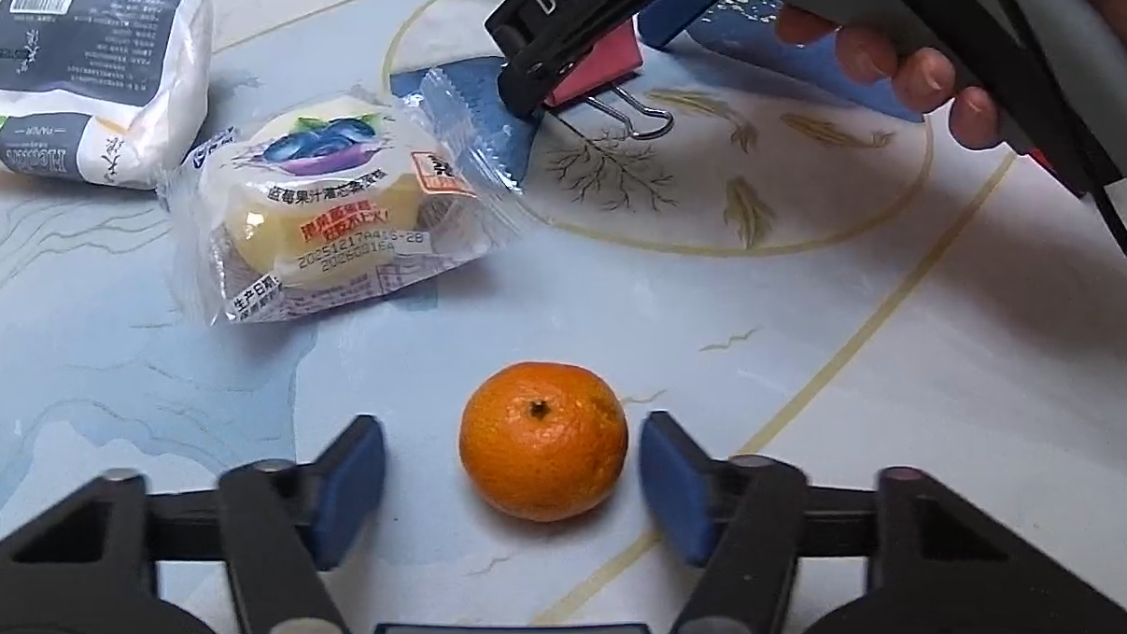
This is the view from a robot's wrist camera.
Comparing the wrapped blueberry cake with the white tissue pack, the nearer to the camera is the wrapped blueberry cake.
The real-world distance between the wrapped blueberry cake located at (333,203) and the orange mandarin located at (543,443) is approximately 8.3 cm.
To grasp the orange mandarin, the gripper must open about 3.6 cm.
